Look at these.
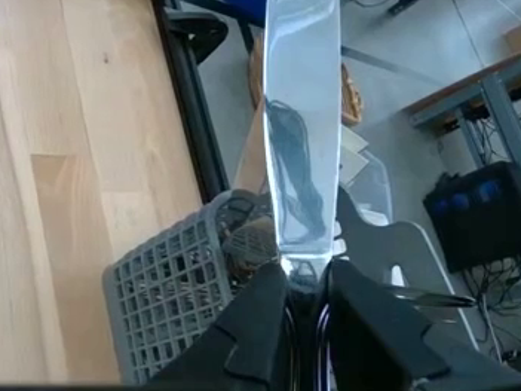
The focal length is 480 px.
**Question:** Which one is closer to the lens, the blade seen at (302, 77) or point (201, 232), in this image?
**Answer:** the blade seen at (302, 77)

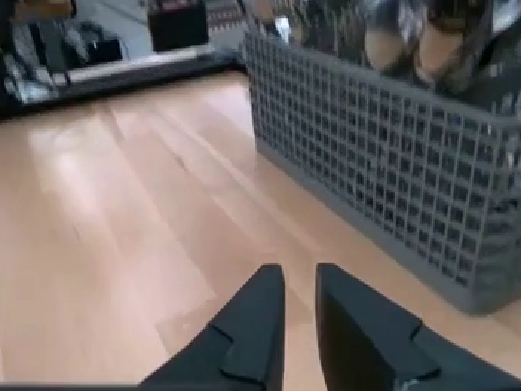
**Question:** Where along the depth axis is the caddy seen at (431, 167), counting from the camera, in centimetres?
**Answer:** 28.9 centimetres

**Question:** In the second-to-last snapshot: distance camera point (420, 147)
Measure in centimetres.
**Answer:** 306.0 centimetres

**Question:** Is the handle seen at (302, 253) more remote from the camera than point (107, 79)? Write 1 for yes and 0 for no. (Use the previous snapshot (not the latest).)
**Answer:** 0

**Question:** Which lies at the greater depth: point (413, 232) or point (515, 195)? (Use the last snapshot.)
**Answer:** point (413, 232)

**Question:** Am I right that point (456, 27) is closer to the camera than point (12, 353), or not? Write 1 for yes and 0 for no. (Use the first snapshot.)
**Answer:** 0

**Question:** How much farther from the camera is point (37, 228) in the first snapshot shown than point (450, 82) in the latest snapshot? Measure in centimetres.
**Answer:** 5.3 centimetres

